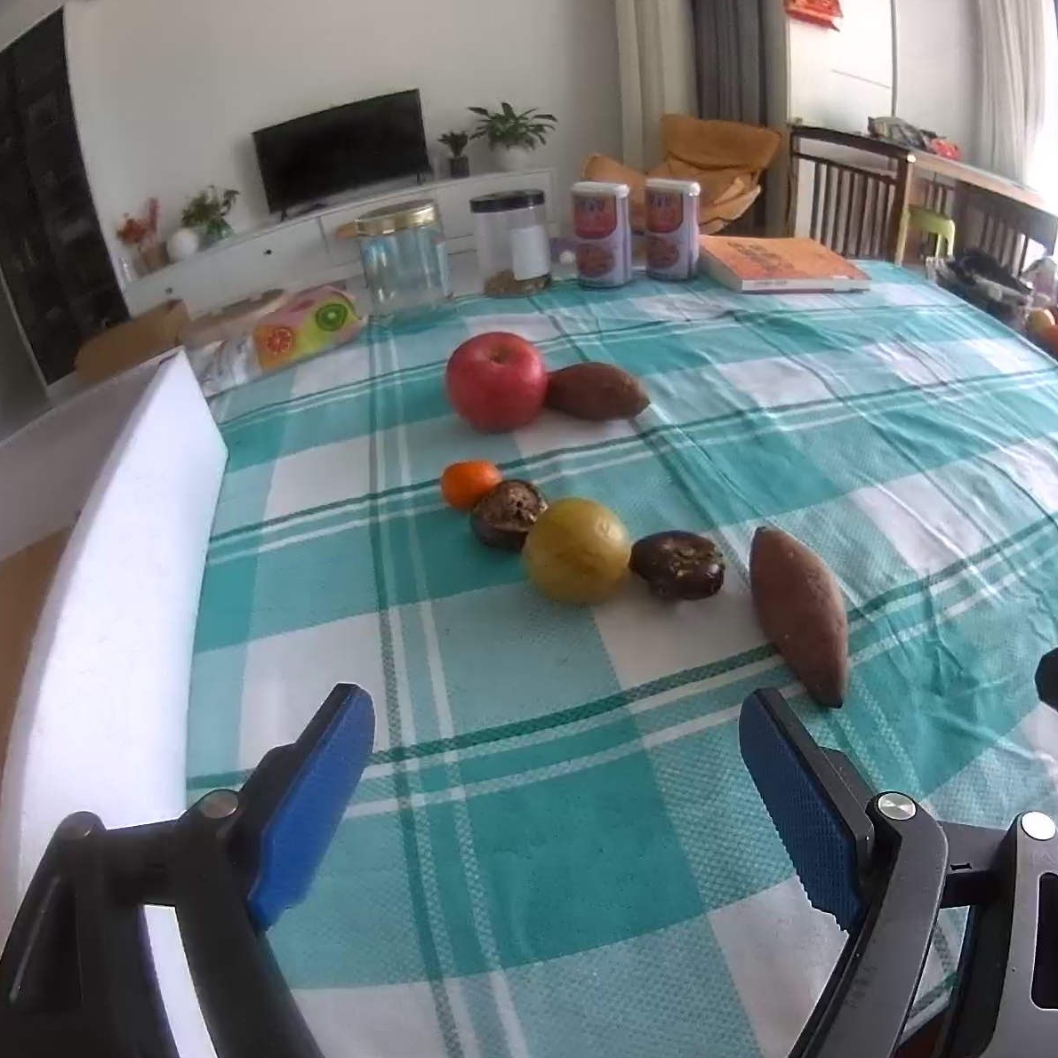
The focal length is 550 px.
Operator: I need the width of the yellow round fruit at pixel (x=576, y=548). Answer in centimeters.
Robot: 4.7
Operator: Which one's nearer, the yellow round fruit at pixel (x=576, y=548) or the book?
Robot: yellow round fruit
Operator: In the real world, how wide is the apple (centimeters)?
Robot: 6.5
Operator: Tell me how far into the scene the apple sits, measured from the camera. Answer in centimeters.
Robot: 33.1
